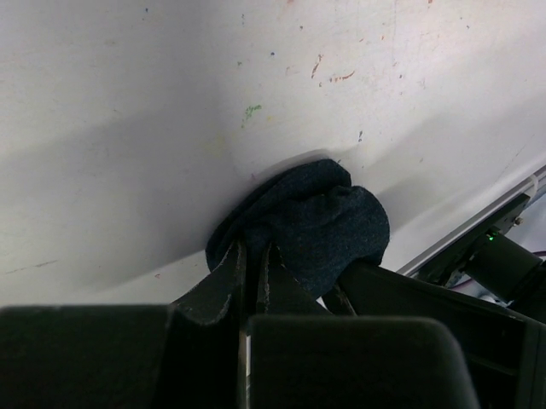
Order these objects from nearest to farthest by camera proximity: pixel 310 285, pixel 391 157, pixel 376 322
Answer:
pixel 376 322, pixel 310 285, pixel 391 157

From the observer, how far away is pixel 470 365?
0.14 metres

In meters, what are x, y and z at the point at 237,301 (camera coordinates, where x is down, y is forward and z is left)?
(0.023, 0.082, 0.008)

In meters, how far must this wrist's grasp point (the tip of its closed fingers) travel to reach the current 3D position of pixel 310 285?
0.03

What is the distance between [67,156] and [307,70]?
0.283 feet

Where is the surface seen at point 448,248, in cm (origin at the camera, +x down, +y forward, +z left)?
(4.6, 36.5, -19.4)

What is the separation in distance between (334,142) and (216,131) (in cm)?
6.4

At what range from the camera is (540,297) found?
13.12 inches

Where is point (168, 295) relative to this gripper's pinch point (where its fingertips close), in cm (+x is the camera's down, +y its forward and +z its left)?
(2.3, 0.4, 4.2)

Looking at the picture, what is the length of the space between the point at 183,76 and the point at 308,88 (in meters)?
0.05

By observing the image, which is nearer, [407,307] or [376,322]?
[376,322]

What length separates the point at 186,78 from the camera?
3.99 inches

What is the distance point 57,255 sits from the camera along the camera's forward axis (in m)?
0.11

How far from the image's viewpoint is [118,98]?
0.09 metres

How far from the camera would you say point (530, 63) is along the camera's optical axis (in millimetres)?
229

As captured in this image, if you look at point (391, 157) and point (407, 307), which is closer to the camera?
point (407, 307)

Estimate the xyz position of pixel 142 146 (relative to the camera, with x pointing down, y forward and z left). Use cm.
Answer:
(-1.9, 10.6, 4.1)

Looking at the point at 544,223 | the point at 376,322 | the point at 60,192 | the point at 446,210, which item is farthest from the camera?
the point at 544,223

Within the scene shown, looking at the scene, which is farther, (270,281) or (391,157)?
(391,157)

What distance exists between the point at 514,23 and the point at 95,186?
0.23m

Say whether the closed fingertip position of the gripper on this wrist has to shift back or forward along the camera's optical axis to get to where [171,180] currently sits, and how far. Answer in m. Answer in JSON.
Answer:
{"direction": "back", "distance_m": 0.030}

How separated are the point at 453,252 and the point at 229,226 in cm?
31.1

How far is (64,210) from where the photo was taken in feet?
0.34

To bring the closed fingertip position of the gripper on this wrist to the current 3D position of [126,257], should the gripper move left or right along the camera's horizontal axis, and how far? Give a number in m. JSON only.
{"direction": "left", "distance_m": 0.050}

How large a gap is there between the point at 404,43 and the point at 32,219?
15.8 centimetres

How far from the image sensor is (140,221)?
0.400 feet

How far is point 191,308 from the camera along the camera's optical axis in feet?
0.24
